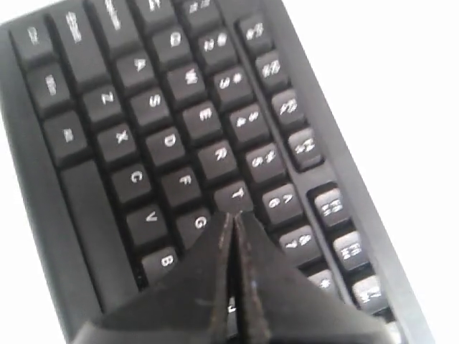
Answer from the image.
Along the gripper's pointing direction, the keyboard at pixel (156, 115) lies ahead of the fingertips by 5 centimeters.
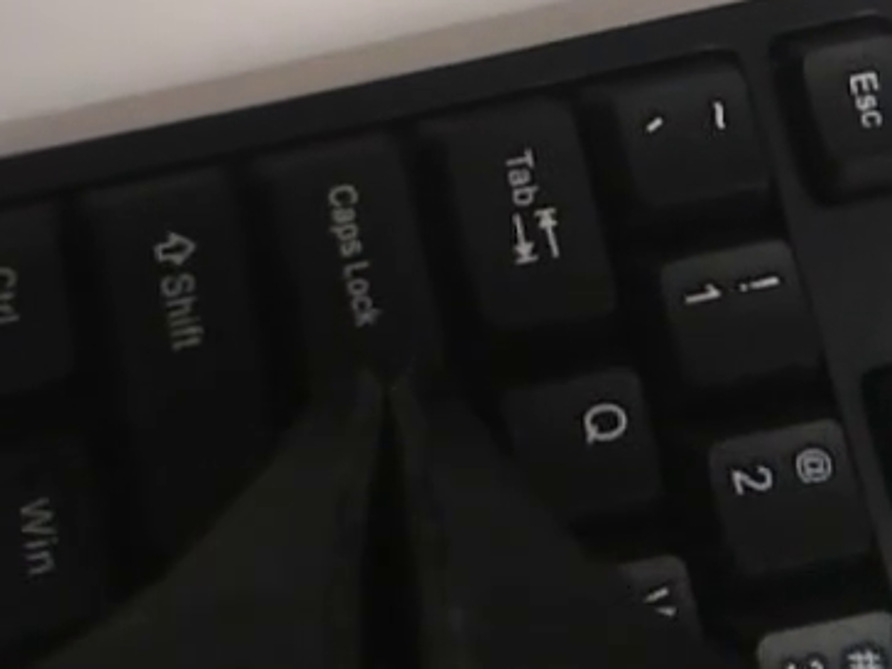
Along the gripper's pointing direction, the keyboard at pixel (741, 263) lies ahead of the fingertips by 1 centimeter.
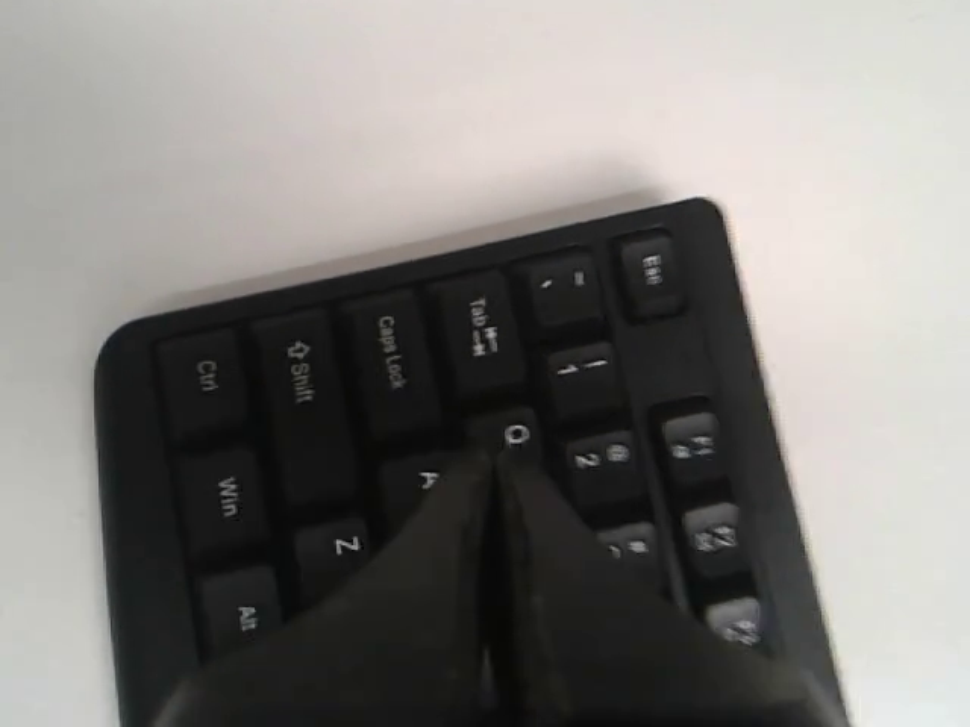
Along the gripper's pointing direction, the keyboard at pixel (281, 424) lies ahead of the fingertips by 3 centimeters.
